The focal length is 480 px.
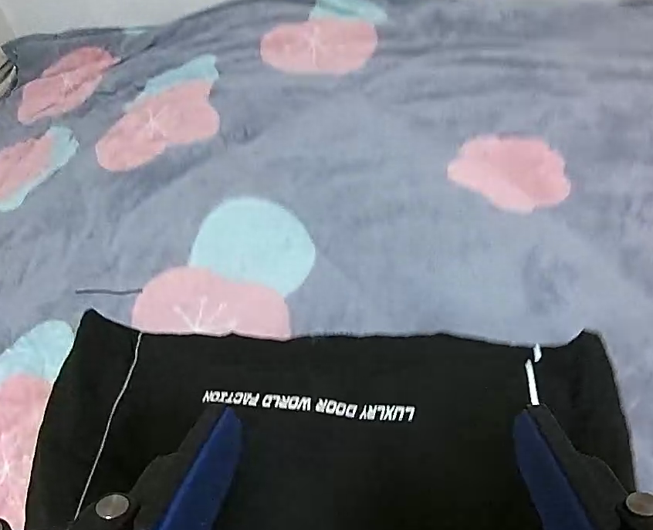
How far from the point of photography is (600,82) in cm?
58.8

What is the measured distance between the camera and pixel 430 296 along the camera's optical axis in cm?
49.7

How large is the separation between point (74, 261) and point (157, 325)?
0.689ft

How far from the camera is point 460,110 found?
0.638 meters

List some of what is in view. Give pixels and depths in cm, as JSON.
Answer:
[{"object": "black garment", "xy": [337, 514], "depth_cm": 30.8}]

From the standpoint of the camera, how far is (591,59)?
2.000 feet

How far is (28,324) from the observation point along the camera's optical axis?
58.6 centimetres

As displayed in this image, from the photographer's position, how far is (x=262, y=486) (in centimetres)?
33.3

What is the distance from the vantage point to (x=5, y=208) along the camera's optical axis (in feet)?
2.456

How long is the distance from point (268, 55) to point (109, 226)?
0.408 m

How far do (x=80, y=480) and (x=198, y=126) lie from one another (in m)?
0.564

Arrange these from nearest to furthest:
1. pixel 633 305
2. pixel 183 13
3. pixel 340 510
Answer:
1. pixel 340 510
2. pixel 633 305
3. pixel 183 13

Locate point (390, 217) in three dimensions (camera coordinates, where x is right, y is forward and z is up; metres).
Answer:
(0.076, 0.569, 0.058)

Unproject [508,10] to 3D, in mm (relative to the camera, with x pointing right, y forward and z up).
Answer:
(301, 700, 449)

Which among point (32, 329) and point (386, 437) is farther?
point (32, 329)

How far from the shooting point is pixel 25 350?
560 mm

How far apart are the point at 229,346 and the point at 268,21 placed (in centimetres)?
68.6

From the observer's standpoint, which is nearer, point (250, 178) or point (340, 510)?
point (340, 510)
